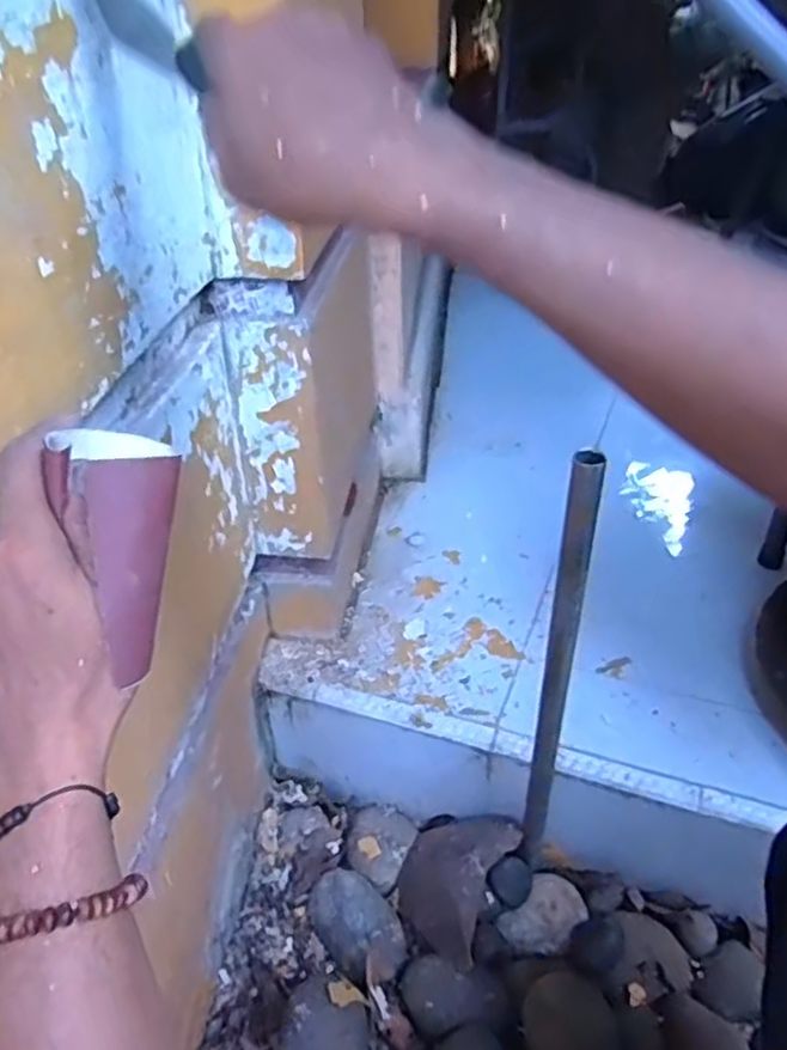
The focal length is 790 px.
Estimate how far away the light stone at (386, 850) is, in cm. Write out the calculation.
Edges: (393, 807), (362, 876)
True size: about 8.6 cm
Size in the image = sqrt((393 - 362)^2 + (876 - 807)^2) = 76 px
Depth = focal length * true size / size in the image = 790 * 8.6 / 76 = 89.4 cm
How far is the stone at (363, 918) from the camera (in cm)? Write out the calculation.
Edges: (322, 875), (394, 977)
True size: about 13.0 cm
Size in the image = sqrt((394 - 322)^2 + (977 - 875)^2) = 125 px
Depth = focal length * true size / size in the image = 790 * 13.0 / 125 = 82.2 cm
